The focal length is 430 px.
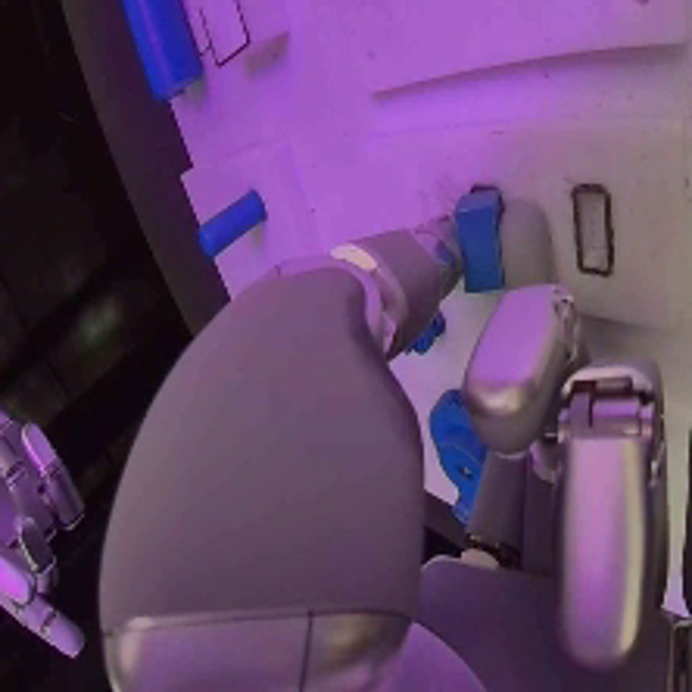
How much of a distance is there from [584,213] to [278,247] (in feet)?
0.597

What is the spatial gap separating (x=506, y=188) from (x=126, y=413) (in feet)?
4.017

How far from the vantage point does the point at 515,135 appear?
0.362 feet

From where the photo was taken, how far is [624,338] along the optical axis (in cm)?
12.0

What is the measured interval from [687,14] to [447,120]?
82 mm

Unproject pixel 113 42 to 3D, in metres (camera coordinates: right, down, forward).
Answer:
(-0.238, -0.225, 0.347)

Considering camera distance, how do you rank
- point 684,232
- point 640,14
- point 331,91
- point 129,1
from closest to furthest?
point 640,14 → point 684,232 → point 331,91 → point 129,1

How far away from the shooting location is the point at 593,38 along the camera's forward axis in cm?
8.0

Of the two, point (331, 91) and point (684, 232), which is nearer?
point (684, 232)

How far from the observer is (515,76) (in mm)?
108

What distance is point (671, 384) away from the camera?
4.51 inches

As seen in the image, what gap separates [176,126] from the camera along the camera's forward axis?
31.6 centimetres

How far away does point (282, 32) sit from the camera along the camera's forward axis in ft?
0.545

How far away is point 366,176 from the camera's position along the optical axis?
0.177m

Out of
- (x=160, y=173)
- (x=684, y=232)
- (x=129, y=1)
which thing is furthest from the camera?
(x=160, y=173)

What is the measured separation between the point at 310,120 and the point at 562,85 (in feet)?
0.397

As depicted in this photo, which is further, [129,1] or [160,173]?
[160,173]

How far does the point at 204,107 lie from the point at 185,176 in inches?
2.50

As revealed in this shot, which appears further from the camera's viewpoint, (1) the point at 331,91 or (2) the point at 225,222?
(2) the point at 225,222

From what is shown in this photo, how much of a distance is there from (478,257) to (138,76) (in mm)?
353

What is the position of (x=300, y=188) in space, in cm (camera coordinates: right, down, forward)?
(-2.5, -6.5, 21.8)

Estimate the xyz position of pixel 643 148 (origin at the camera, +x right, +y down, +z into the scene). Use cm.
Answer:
(7.4, -4.1, 8.4)

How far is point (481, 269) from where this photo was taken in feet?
0.416
